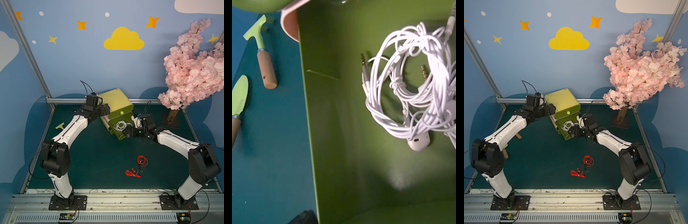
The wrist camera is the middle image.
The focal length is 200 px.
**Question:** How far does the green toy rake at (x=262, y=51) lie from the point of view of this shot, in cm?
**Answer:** Around 48.4 cm.

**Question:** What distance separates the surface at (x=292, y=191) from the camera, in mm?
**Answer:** Around 352 mm.

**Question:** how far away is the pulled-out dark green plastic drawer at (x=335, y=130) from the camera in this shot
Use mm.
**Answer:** Around 167 mm.

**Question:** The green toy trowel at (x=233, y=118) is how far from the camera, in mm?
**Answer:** Around 520 mm.

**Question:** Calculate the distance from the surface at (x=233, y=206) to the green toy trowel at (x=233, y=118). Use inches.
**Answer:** Around 6.8 in.

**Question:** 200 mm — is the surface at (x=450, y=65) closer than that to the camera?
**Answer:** Yes.

